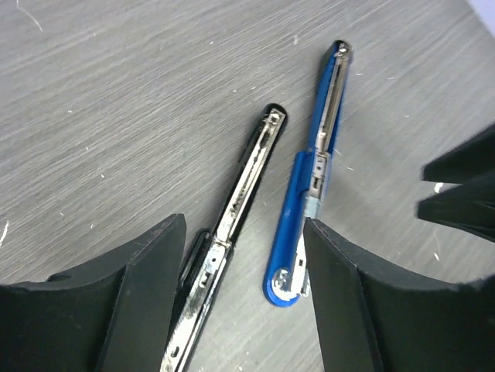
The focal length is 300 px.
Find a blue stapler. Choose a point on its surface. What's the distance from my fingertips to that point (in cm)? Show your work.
Where the fingertips would meet: at (243, 221), depth: about 14.9 cm
Blue stapler: at (286, 283), depth: about 26.9 cm
Forward = object depth - fingertip depth = 26.9 - 14.9 = 12.0 cm
Right of the fingertips: about 3.7 cm
Down from the fingertips: about 6.8 cm
Straight-line distance = sqrt(forward^2 + right^2 + down^2) = sqrt(12.0^2 + 3.7^2 + 6.8^2) = 14.3 cm
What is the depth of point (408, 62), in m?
0.403
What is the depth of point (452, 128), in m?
0.400
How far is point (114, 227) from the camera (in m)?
0.251
